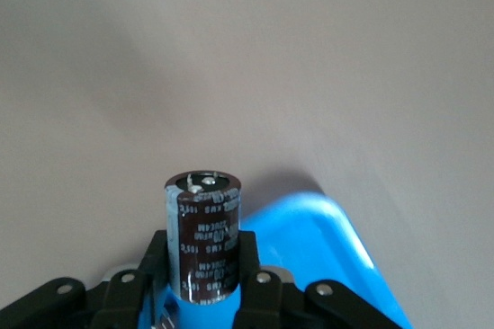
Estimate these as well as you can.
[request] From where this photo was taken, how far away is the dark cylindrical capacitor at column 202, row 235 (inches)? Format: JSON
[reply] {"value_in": 5}
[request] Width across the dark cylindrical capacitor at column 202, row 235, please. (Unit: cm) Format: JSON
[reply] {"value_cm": 3}
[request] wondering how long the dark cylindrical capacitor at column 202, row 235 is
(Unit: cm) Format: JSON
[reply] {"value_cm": 5}
